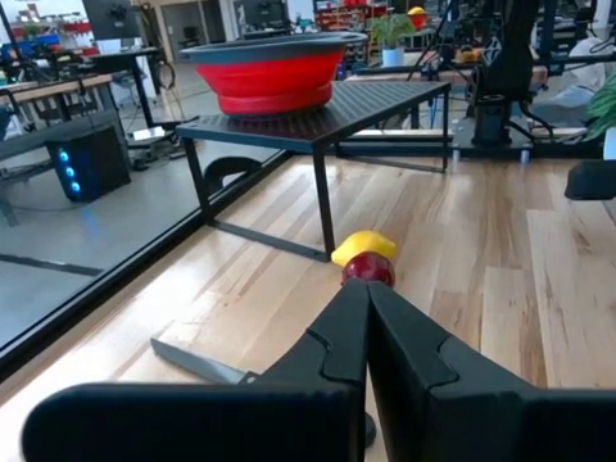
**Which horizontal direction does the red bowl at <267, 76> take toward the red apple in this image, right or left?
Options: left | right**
right

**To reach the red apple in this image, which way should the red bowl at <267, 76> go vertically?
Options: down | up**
down

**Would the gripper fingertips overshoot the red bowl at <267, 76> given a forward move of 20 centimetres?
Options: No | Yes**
No

